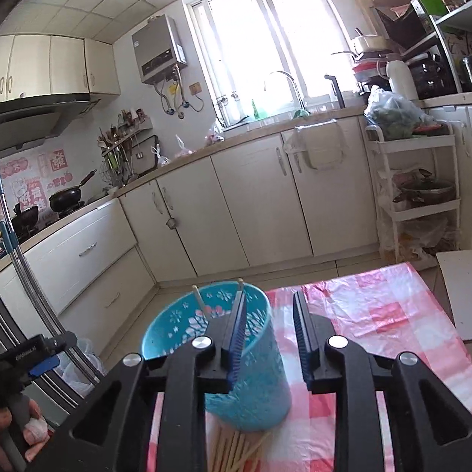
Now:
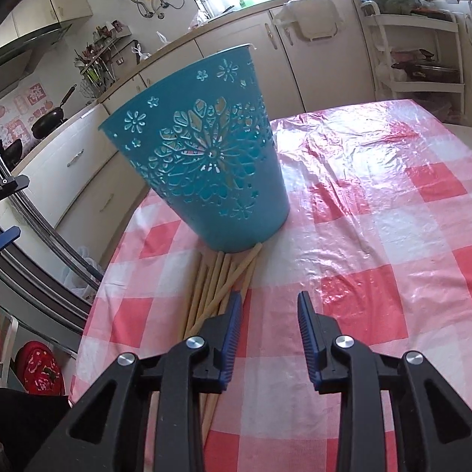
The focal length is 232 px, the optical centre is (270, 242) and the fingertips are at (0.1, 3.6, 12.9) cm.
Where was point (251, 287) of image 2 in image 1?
[261, 459]
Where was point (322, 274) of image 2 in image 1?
[311, 457]
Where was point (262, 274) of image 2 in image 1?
[268, 453]
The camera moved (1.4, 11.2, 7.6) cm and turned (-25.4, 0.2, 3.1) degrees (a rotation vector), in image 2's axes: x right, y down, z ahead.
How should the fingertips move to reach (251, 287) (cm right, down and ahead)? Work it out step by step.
Same point in image 1: (261, 459)
Lens distortion: too large to triangulate
Depth: about 18.5 cm
Right of the camera = (x - centre x) * depth / focal length = (251 - 270) * 18.5 / 232 = -1.5 cm
Down from the camera = (y - centre y) * depth / focal length = (287 - 242) * 18.5 / 232 = 3.6 cm
Offset = (right, down, depth) - fingertips = (-1.5, 3.6, 18.5) - (0.1, 3.6, 12.9) = (-1.6, 0.0, 5.6) cm
If I closed now, would that point be between the fingertips? no
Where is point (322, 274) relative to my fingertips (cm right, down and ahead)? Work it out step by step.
Same point in image 1: (311, 457)
Lens distortion: too large to triangulate
Depth: about 17.1 cm
Right of the camera = (x - centre x) * depth / focal length = (322 - 270) * 17.1 / 232 = 3.8 cm
Down from the camera = (y - centre y) * depth / focal length = (274 - 242) * 17.1 / 232 = 2.4 cm
Offset = (right, down, depth) - fingertips = (3.8, 2.4, 17.1) - (0.1, 3.6, 12.9) = (3.7, -1.2, 4.2) cm
If I closed now, would that point be between the fingertips? no
